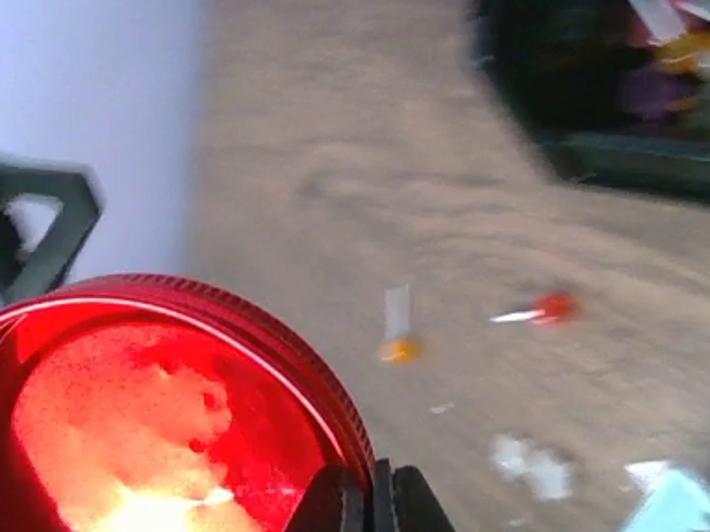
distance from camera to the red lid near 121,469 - 11.1 cm
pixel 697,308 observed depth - 25.4 cm
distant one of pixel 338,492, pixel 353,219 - pixel 353,219
